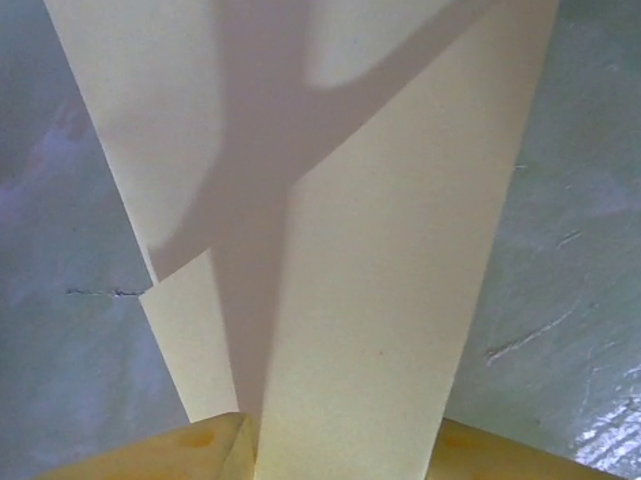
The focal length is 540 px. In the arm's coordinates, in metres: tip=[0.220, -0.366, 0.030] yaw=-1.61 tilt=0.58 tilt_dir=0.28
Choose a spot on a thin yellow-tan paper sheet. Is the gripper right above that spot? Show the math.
Thin yellow-tan paper sheet: pixel (306, 83)
Spot straight below the gripper: (326, 407)
Offset right in the image: about -0.006 m
Offset up in the image: about 0.061 m
Image right, in the arm's axes = (cos(yaw), sin(yaw)) = (cos(-1.61), sin(-1.61)) = (-0.039, -0.999)
Image up, in the arm's axes = (-sin(yaw), cos(yaw)) = (0.999, -0.039)
Move = offset right * image right + offset up * image up = -0.006 * (-0.039, -0.999) + 0.061 * (0.999, -0.039) = (0.061, 0.004) m
Goal = tip + move = (0.220, -0.366) + (0.061, 0.004) = (0.281, -0.362) m
Distance to move = sqrt(0.061^2 + 0.004^2) = 0.061 m
Lined up (within 0.02 m)? 0.061 >= 0.02, so no
